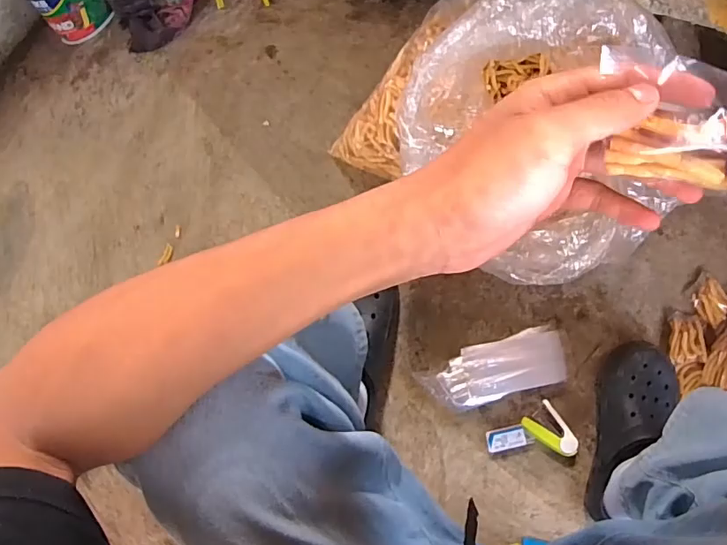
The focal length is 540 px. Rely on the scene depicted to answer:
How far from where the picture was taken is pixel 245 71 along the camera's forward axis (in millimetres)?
910

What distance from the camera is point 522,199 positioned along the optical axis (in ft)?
0.661

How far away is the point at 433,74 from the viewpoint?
56.1 centimetres

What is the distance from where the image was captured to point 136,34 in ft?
3.078

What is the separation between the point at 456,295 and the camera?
777 millimetres

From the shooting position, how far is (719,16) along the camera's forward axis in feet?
1.829

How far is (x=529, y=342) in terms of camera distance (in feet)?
2.357

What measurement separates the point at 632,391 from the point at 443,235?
0.567 m

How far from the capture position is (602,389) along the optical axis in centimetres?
69.7

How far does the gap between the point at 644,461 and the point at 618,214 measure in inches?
17.59

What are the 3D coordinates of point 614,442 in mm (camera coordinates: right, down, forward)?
(318, 235, 638)

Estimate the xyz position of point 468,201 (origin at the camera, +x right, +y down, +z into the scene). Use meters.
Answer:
(0.040, -0.027, 0.204)

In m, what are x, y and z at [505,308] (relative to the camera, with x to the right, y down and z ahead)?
(0.204, 0.053, 0.768)

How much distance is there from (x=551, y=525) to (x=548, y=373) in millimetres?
229

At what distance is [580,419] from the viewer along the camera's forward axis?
2.342ft
